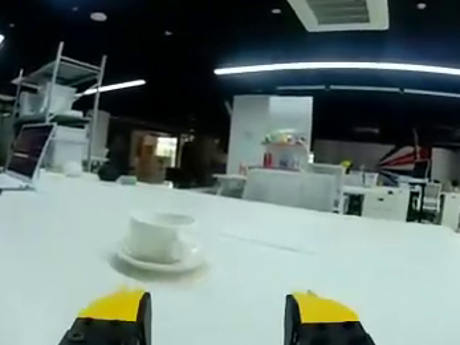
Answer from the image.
| width across the cup at <159, 235> | 0.101 metres |
| estimated 3D distance, the saucer at <191, 262> to the cup at <159, 235> | 0.077 metres |
